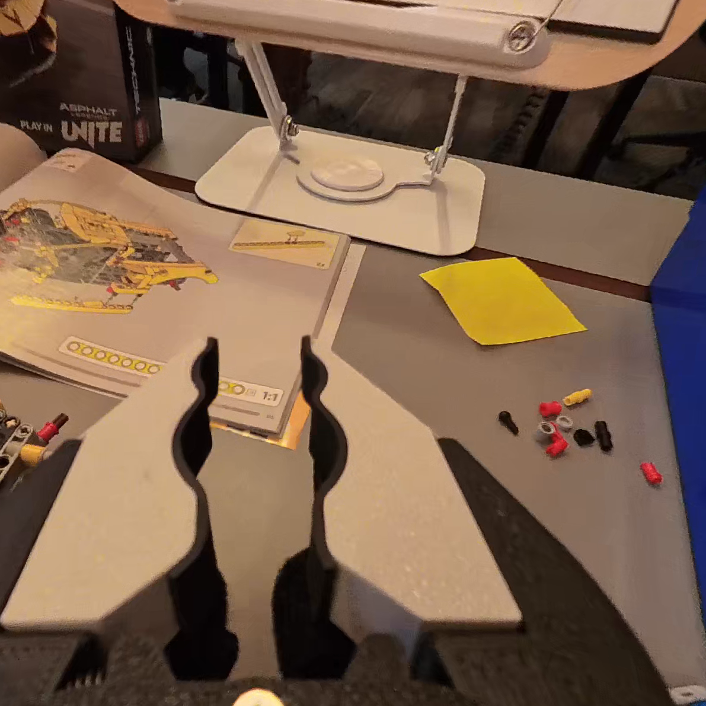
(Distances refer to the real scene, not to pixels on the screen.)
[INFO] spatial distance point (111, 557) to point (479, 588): 2.1 inches.
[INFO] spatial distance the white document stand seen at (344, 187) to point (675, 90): 127.8 inches.
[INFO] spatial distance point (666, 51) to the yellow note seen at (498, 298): 5.4 inches.
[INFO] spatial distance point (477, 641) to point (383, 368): 8.6 inches.
